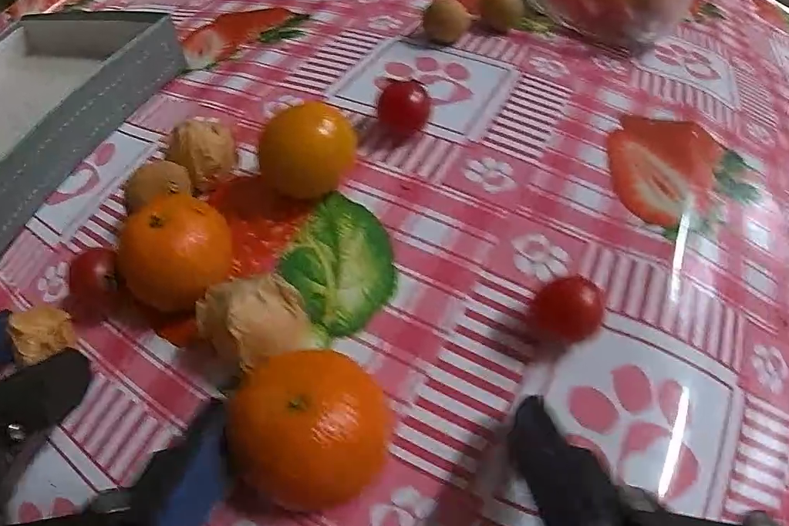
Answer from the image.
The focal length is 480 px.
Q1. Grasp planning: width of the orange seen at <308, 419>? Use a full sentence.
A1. To grasp the orange seen at <308, 419>, the gripper must open about 3.6cm.

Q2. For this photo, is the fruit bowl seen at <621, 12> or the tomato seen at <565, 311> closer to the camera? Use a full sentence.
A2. When the fruit bowl seen at <621, 12> and the tomato seen at <565, 311> are compared by distance to the camera, the closer is the tomato.

